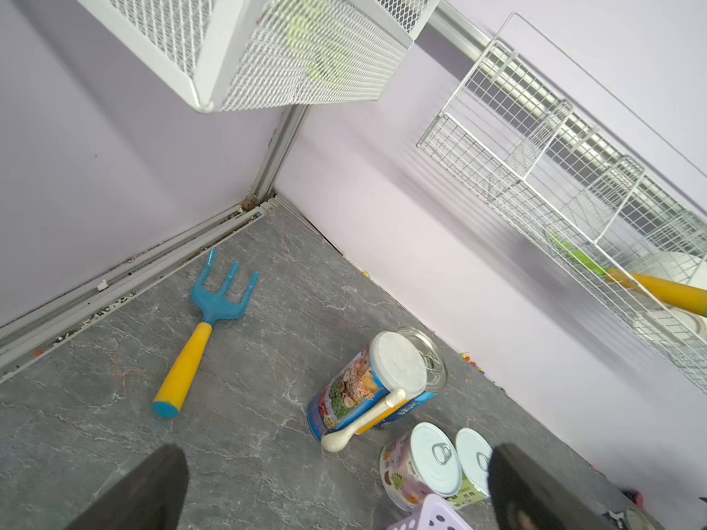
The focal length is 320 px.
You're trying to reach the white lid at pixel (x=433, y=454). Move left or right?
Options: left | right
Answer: right
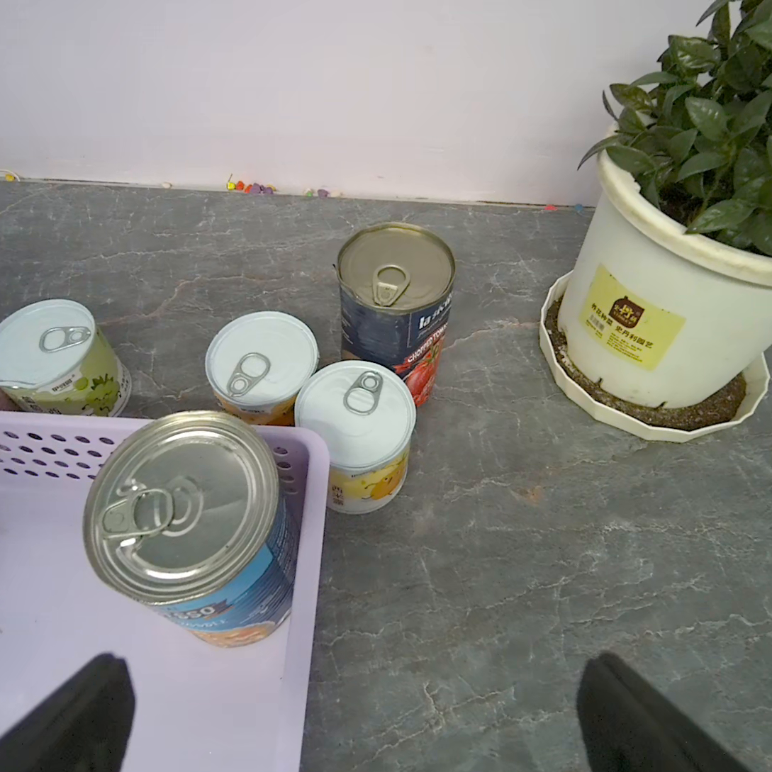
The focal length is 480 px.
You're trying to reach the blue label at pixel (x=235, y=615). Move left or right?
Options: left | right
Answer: left
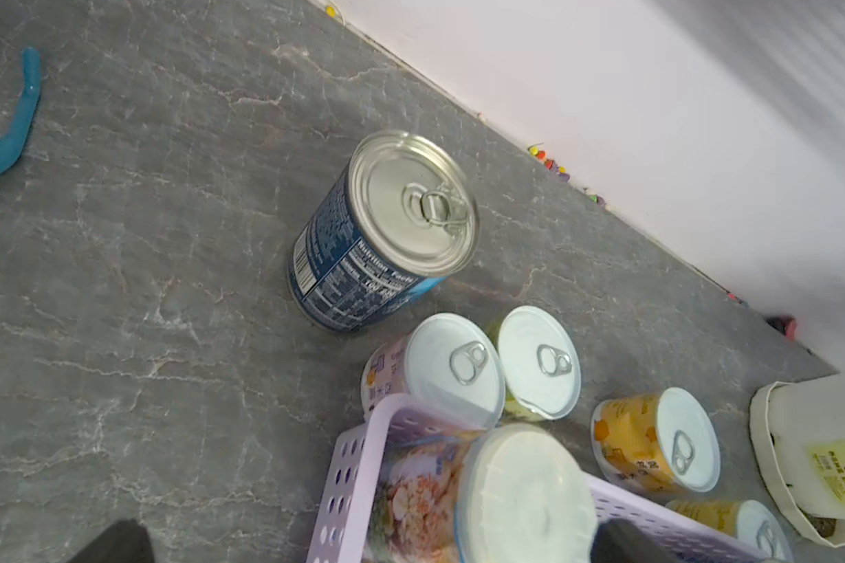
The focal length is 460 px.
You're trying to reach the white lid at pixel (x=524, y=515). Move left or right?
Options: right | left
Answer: right
